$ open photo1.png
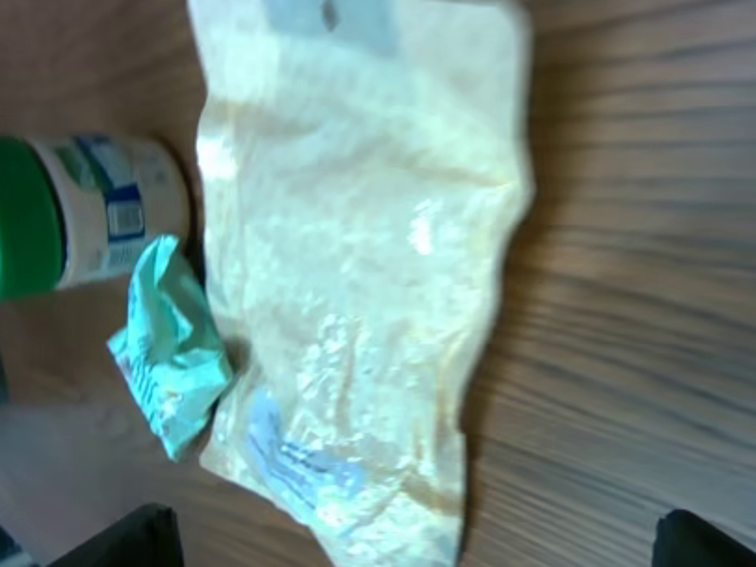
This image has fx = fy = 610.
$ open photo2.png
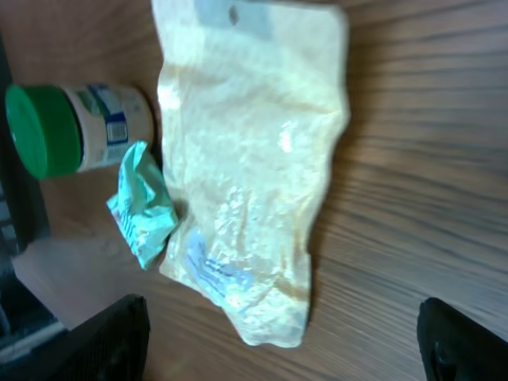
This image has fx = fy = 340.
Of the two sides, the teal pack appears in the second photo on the left.
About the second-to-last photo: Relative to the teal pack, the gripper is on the right.
